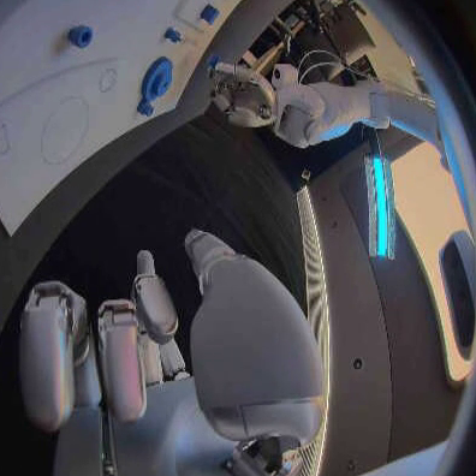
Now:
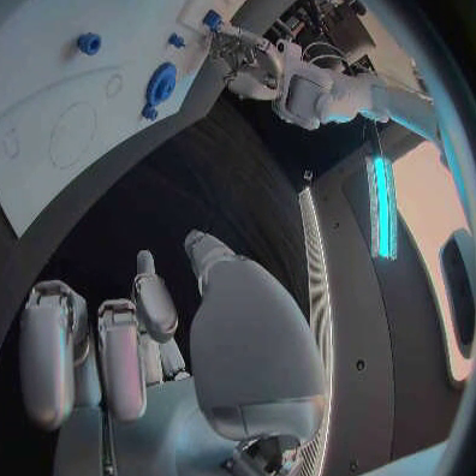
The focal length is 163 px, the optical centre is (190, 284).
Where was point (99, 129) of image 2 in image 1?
[92, 124]
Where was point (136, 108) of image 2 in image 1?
[131, 104]
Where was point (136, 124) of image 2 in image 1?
[131, 120]
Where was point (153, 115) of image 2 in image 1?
[148, 111]
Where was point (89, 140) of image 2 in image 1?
[82, 135]
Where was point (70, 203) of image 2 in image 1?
[63, 201]
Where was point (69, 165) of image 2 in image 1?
[61, 162]
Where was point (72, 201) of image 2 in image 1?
[66, 199]
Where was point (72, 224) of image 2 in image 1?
[66, 222]
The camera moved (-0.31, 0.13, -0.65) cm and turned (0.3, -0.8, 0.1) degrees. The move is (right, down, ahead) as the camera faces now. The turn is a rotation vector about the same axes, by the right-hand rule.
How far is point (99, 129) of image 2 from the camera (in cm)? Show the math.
Same point in image 1: (92, 124)
Lens distortion: too large to triangulate
Estimated depth ≈ 14.4 cm
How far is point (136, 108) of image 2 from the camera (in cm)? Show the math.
Same point in image 1: (131, 104)
Lens distortion: too large to triangulate
Estimated depth ≈ 17.9 cm
